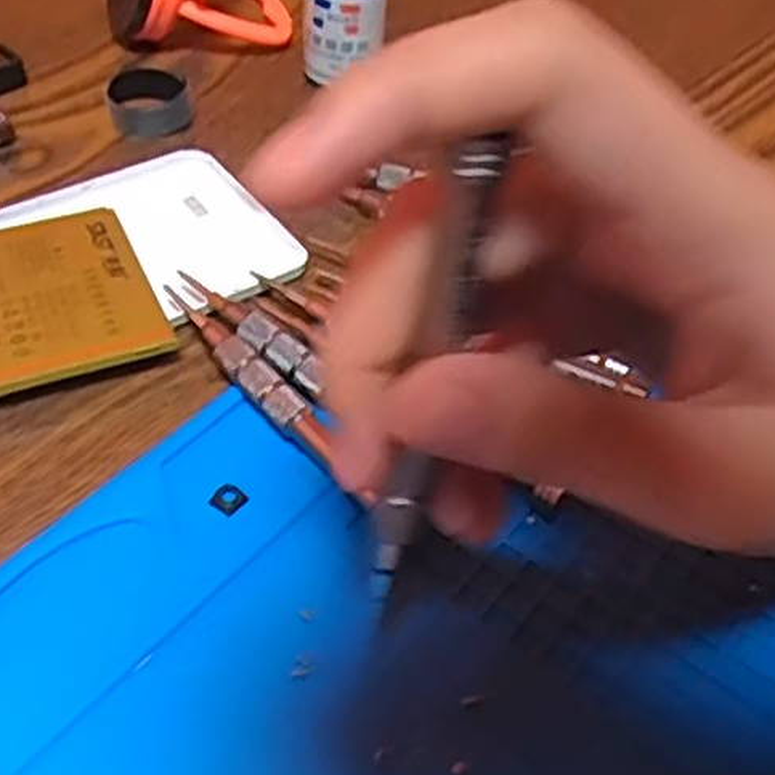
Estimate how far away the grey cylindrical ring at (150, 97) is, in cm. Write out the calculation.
Endpoints: (107, 102), (191, 102)
True span ≈ 3.1 cm
Apparent span = 191 − 107 = 84 px
Focal length ≈ 960 px
Depth = focal length × true span ÷ apparent span = 960 × 3.1 ÷ 84 = 35.4 cm
